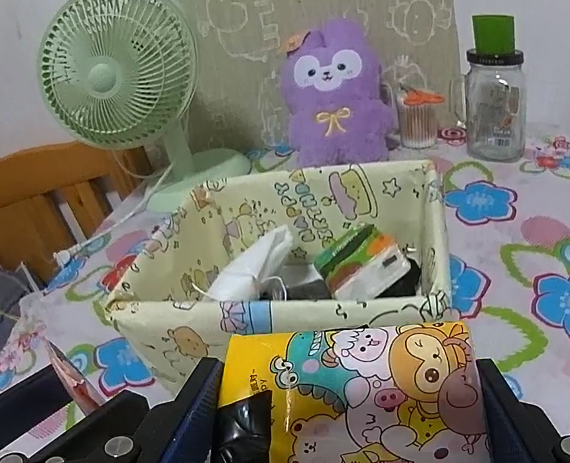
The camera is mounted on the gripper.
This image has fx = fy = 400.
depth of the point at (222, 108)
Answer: About 25.4 inches.
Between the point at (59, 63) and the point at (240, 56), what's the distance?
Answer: About 11.1 inches.
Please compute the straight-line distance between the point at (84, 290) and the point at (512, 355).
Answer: About 17.4 inches.
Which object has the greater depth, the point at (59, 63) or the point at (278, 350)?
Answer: The point at (59, 63).
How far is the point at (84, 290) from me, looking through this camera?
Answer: About 17.1 inches.
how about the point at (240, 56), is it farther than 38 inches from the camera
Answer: No.
